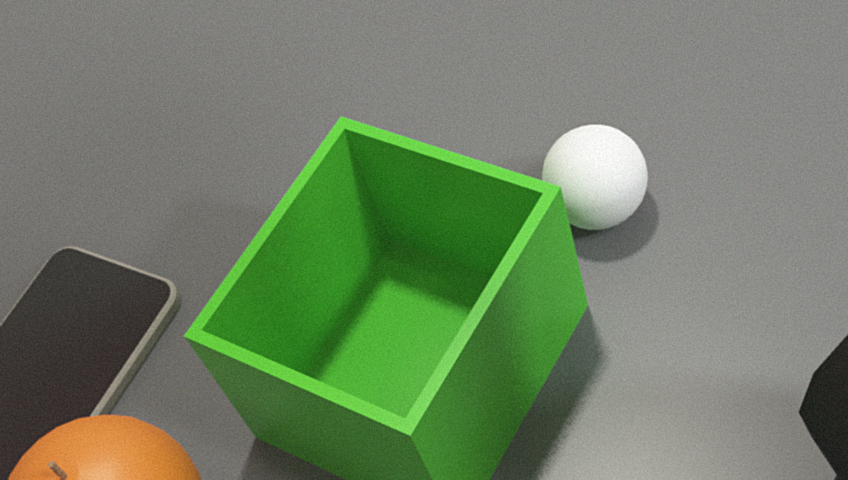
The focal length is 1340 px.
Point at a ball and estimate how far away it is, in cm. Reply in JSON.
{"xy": [597, 175], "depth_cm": 52.8}
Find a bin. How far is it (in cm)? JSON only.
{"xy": [394, 308], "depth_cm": 55.7}
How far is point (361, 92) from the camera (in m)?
0.636
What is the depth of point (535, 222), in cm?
47.1
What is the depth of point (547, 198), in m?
0.476
